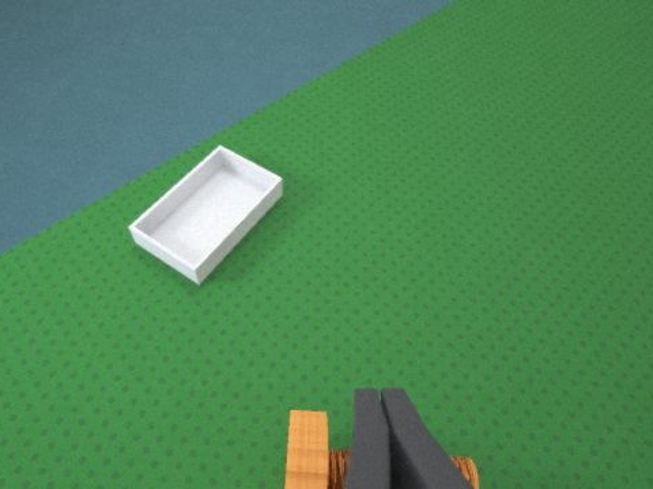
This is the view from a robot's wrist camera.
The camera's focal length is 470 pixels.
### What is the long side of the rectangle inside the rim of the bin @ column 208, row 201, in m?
0.081 meters

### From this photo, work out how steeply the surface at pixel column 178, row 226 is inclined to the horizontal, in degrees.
0°

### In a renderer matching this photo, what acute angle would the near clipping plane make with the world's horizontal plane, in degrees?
34°

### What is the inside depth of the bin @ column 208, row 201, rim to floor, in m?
0.014 meters

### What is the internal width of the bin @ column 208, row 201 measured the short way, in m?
0.048 meters

